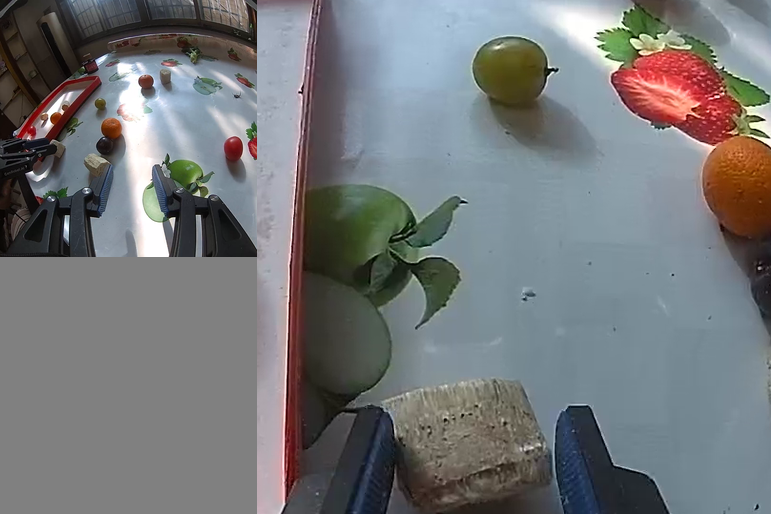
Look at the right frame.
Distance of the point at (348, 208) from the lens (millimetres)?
185 millimetres
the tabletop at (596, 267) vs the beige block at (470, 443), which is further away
the tabletop
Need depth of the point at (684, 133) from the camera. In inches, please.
8.7 inches
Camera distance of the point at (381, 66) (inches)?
8.9 inches
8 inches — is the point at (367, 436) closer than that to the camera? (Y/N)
Y
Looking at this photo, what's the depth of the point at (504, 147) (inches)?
8.1 inches
